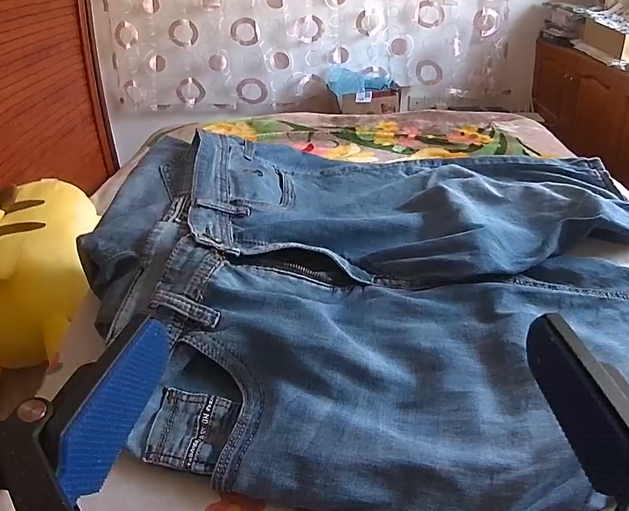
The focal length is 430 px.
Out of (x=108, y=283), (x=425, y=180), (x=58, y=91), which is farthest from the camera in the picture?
(x=58, y=91)

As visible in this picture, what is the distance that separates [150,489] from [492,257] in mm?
318

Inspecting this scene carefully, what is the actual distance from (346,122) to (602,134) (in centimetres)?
114.4

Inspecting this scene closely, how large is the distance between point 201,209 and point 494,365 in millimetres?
276

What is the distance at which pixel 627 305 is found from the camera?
30.6 cm

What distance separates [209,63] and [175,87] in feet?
0.720

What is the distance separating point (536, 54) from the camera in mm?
1926

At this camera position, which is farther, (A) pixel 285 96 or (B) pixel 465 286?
(A) pixel 285 96

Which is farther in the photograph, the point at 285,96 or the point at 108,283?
the point at 285,96

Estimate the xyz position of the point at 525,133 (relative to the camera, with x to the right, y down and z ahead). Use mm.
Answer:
(742, -418, 1349)

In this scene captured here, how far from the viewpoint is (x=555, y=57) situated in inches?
69.31

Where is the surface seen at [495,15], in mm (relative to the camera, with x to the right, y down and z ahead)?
(915, -1204, 1804)

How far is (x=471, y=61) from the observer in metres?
1.951

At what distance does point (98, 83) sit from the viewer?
44.98 inches

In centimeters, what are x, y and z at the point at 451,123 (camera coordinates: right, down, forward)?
(48.4, -46.0, 141.9)

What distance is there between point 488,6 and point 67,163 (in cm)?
199.5

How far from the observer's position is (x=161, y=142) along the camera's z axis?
487 millimetres

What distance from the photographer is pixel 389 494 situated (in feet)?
0.698

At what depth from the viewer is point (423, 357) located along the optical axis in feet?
0.975

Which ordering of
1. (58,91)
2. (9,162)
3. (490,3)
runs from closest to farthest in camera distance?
(9,162)
(58,91)
(490,3)

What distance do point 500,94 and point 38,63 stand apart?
6.995 ft

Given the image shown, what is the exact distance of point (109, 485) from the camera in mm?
230
